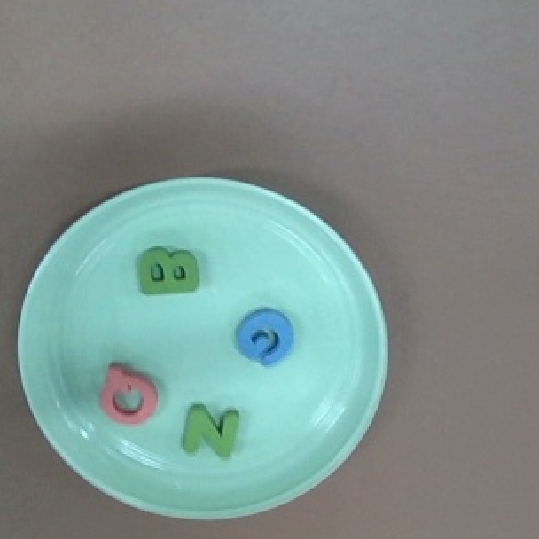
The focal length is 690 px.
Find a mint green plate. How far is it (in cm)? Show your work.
Pixel: (265, 250)
Edges: (18, 349), (387, 349)
Span in pixels = 387 − 18 = 369 px
Actual span ≈ 19.8 cm
Depth = focal length × actual span ÷ span in pixels = 690 × 19.8 ÷ 369 = 37.0 cm
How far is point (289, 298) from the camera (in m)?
0.38
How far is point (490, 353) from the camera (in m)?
0.40
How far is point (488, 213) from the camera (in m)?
0.37
